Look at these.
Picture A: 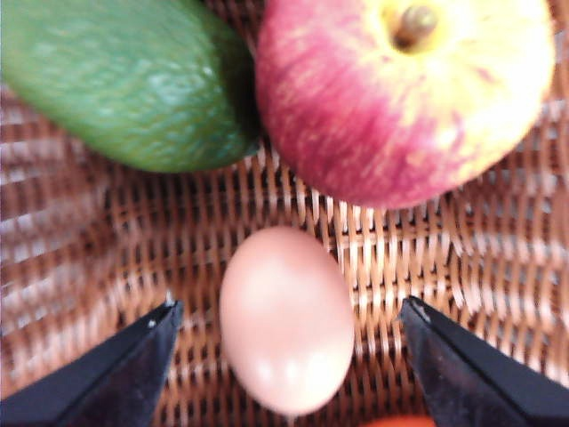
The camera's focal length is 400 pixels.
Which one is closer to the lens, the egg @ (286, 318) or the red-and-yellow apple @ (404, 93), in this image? the red-and-yellow apple
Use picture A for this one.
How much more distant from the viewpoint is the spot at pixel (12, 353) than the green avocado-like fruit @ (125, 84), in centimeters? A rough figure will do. 2 centimetres
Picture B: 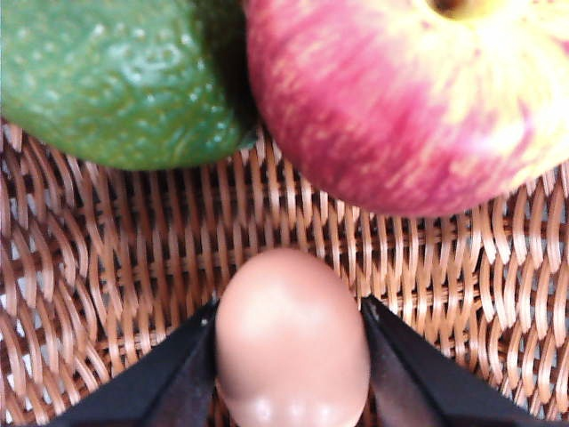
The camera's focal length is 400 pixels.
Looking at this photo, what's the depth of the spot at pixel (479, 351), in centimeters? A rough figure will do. 14 centimetres
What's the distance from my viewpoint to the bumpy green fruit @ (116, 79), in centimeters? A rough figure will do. 8 centimetres
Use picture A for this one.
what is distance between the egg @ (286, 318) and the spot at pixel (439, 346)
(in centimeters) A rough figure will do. 4 centimetres
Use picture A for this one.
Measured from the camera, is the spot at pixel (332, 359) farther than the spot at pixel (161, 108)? yes
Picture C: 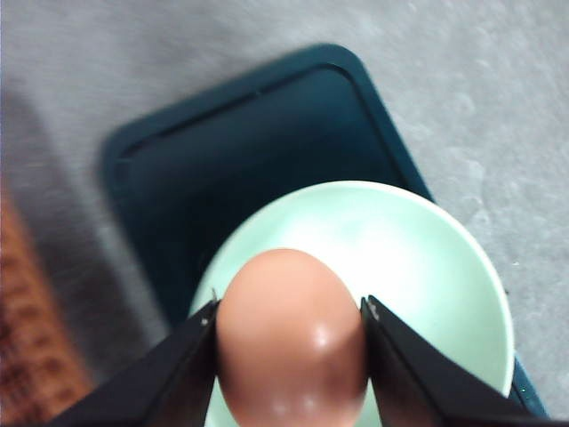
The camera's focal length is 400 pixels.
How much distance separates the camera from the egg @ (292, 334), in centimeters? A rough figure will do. 10 centimetres
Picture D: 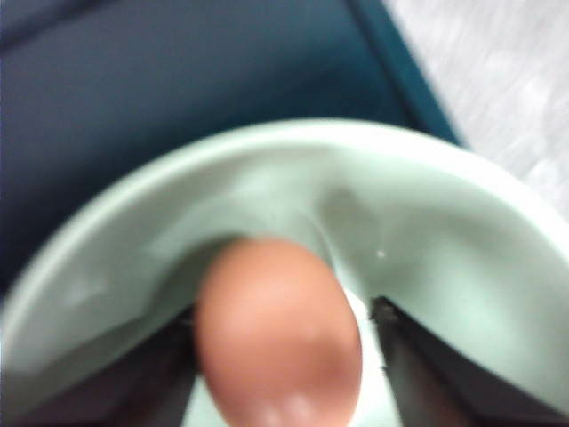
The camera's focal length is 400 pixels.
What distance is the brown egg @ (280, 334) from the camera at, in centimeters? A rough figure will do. 10 centimetres
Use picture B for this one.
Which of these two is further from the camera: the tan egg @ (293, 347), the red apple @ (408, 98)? the tan egg
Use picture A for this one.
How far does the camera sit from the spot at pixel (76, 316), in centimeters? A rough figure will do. 14 centimetres
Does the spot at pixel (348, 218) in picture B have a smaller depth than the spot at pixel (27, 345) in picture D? no
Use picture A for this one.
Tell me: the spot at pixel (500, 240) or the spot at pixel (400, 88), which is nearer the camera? the spot at pixel (400, 88)
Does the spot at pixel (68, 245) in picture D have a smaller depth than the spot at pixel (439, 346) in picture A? yes
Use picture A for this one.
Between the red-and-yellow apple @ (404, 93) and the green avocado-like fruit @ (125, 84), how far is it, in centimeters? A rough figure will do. 6 centimetres
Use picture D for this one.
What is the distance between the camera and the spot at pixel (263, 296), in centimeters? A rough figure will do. 10 centimetres
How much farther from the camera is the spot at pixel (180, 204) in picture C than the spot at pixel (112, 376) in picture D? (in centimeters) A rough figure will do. 15 centimetres
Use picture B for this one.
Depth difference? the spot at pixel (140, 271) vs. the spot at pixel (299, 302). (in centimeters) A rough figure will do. 3 centimetres
